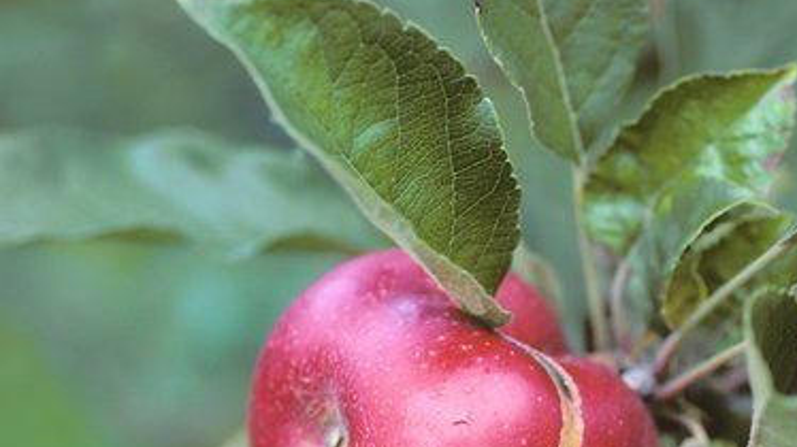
Point (425, 399) is at a depth of 33.6 centimetres.
The distance between the lens and the leaf petiole at (712, 305) is 36.6 centimetres.
The depth at point (642, 322) is 39.3 centimetres.
A string stretched from point (322, 437) to the leaf petiole at (712, 305) would measure 6.5 centimetres.
The camera sees point (354, 54) at a depth of 33.3 centimetres.
The distance between the lens and point (322, 437) is 35.5 centimetres.
